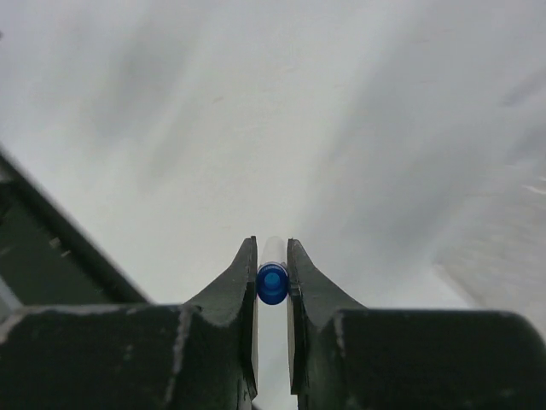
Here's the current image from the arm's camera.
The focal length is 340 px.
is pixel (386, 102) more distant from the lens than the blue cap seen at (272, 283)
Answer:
Yes.
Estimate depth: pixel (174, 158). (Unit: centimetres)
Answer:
Maybe 39.5 centimetres.
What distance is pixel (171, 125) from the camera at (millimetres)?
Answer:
Pixel (171, 125) sits about 397 millimetres away.
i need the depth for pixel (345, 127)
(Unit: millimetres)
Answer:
I'd estimate 323 millimetres.
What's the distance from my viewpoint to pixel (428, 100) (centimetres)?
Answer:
Maybe 29.6 centimetres.
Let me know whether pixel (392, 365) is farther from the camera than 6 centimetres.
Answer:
No.
